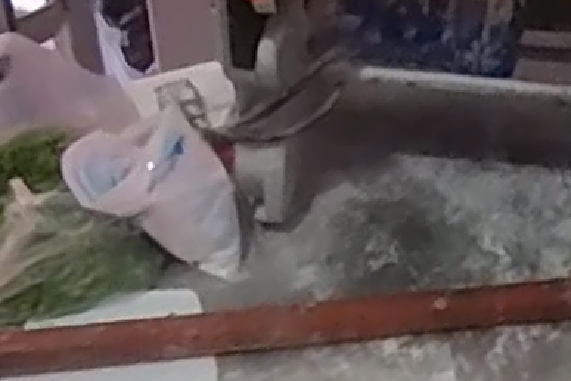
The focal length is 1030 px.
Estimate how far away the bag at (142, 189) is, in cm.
80.0
